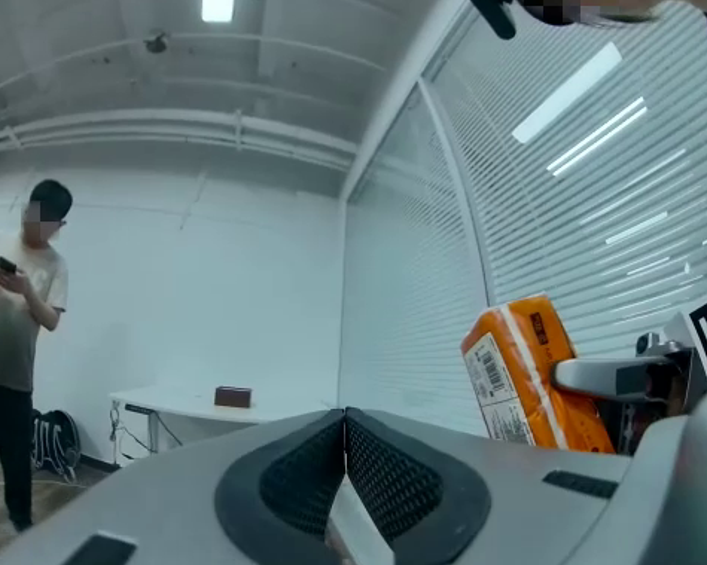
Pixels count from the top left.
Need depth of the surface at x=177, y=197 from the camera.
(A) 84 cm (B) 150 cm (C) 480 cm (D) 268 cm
B
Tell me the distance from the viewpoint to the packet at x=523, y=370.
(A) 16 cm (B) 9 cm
A
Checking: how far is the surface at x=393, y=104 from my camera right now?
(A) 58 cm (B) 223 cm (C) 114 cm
C
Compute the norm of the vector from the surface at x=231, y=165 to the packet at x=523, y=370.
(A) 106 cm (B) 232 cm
B
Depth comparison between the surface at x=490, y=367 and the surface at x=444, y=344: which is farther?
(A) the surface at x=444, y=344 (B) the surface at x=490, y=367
A
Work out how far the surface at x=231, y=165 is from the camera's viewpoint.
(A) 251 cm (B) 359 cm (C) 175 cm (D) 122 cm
C
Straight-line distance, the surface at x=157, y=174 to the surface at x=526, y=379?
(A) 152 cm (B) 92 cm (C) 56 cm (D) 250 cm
D
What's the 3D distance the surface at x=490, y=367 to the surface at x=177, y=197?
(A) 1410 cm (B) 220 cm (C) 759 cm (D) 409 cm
B
